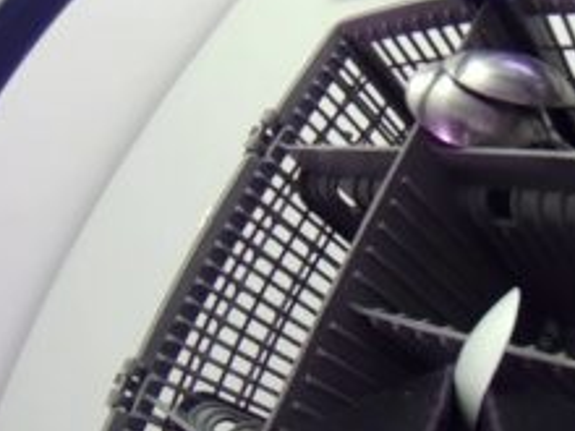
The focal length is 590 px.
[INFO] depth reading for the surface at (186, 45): 81cm
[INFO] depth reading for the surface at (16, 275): 70cm
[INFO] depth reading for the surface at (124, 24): 77cm
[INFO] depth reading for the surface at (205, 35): 80cm
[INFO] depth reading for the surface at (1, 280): 69cm
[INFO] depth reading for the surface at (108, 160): 78cm
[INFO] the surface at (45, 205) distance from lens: 72cm
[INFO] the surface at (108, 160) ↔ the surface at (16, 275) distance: 20cm
